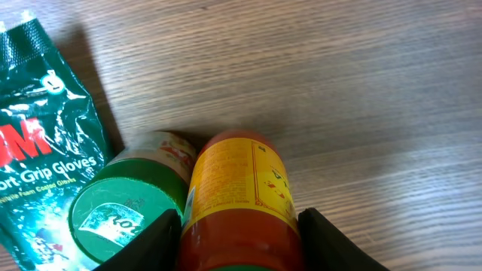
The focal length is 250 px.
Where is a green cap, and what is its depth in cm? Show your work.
Location: (138, 188)
Edges: (71, 233), (175, 173)
Apparent size = sqrt((175 - 71)^2 + (233 - 173)^2) = 120 px
True size: about 6.8 cm
Distance = focal length * true size / apparent size = 250 * 6.8 / 120 = 14.2 cm
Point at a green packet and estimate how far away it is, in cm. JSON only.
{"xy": [54, 142], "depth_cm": 19.3}
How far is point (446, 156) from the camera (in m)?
0.224
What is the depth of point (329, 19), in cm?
18.6
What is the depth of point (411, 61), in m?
0.197
